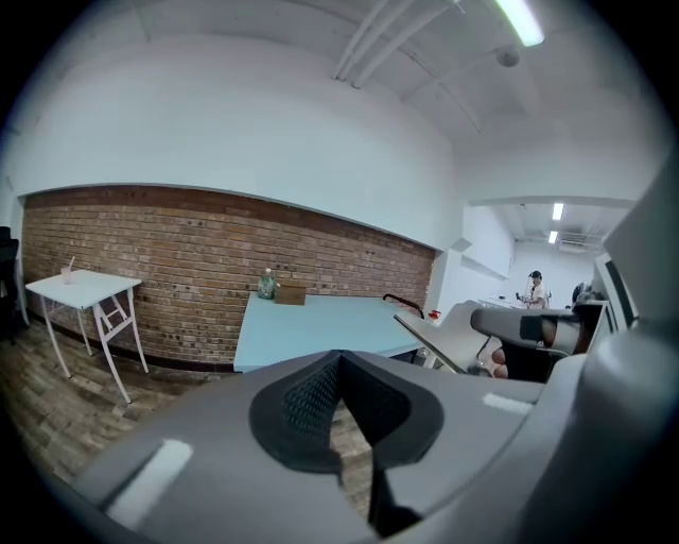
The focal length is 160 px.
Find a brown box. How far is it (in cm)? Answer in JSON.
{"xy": [293, 295], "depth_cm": 99.1}
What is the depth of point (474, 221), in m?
2.141
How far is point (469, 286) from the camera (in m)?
2.358
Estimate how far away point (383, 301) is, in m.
1.502
